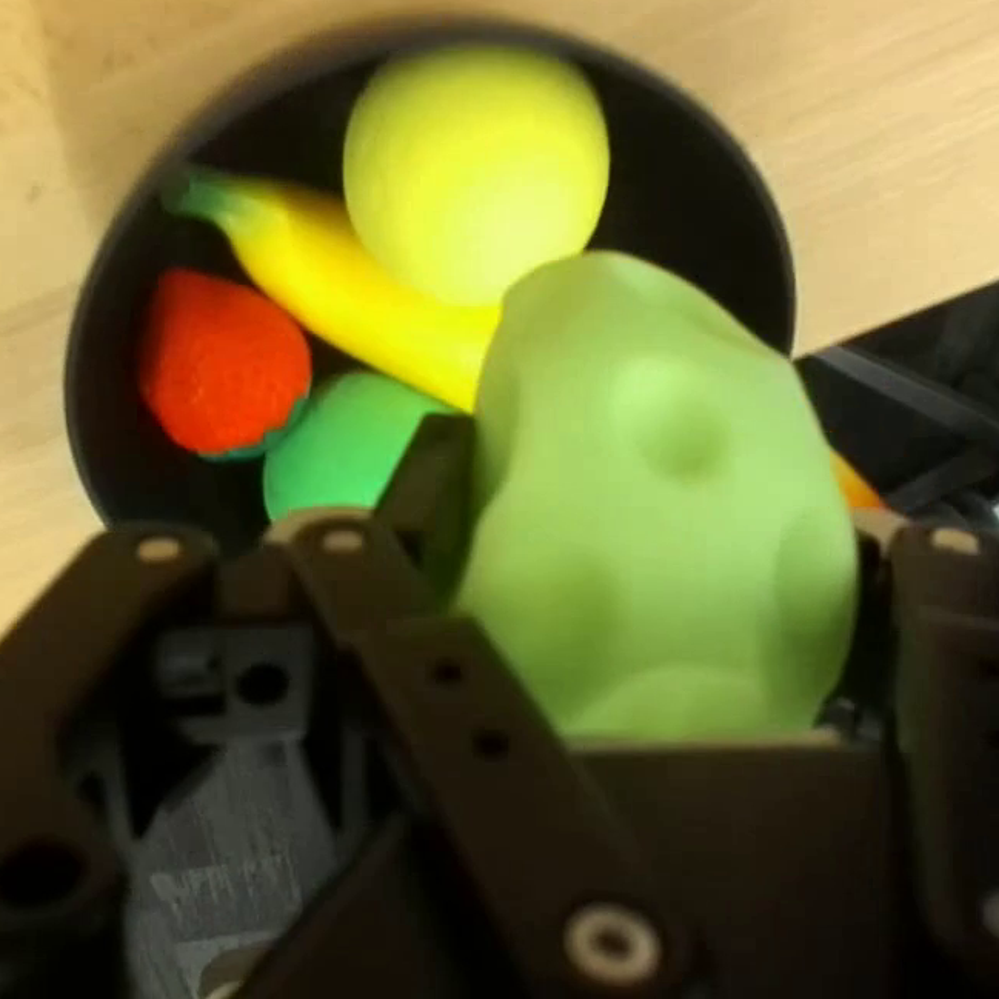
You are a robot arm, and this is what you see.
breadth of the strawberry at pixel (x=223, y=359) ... 5 centimeters
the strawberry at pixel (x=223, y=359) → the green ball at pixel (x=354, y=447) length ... 4 centimeters
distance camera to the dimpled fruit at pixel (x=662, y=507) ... 13 centimeters
